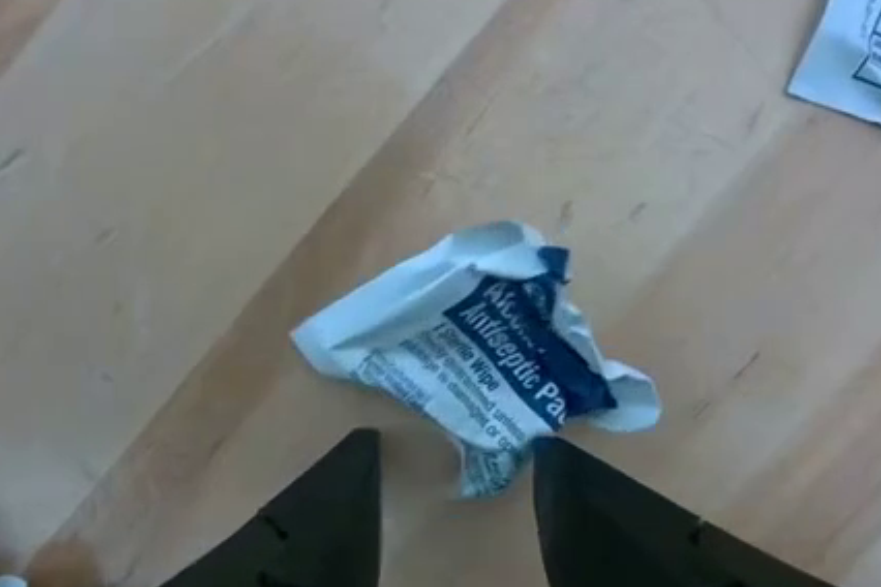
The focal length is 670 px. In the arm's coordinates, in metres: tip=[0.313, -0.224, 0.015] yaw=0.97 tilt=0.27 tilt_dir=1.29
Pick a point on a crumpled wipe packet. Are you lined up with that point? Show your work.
Crumpled wipe packet: at (482, 356)
Where the gripper would land: (456, 456)
Error right in the image ≈ 0.002 m
Error up in the image ≈ 0.018 m
Image right, in the arm's axes = (cos(yaw), sin(yaw)) = (cos(0.97), sin(0.97)) = (0.565, 0.825)
Image up, in the arm's axes = (-sin(yaw), cos(yaw)) = (-0.825, 0.565)
Move = error right * image right + error up * image up = 0.002 * (0.565, 0.825) + 0.018 * (-0.825, 0.565) = (-0.014, 0.012) m
Target = tip + move = (0.313, -0.224) + (-0.014, 0.012) = (0.299, -0.212) m
Length of the move = sqrt((-0.014)^2 + 0.012^2) = 0.018 m
Lined up (within 0.02 m)? 0.018 < 0.02, so yes
